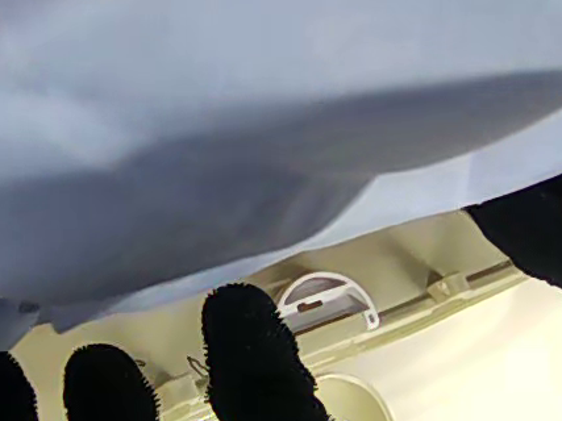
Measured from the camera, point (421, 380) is 25.5 inches away.
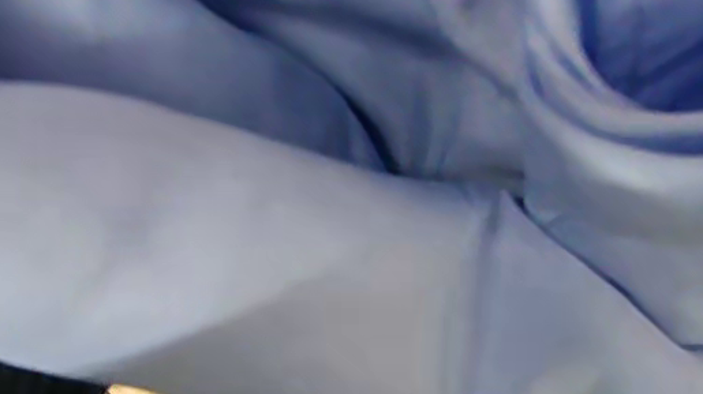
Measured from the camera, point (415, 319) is 2.9 inches away.
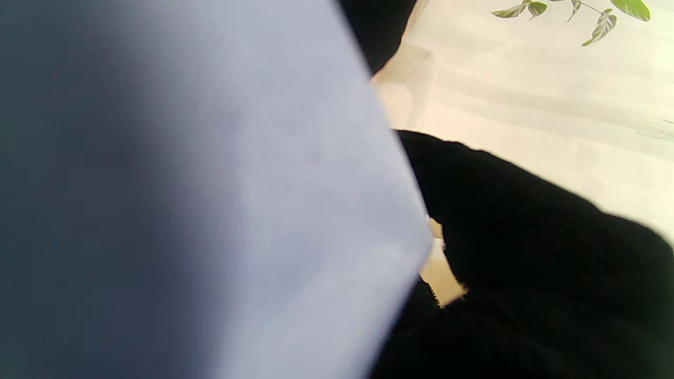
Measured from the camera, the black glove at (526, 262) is 2.3 inches away.
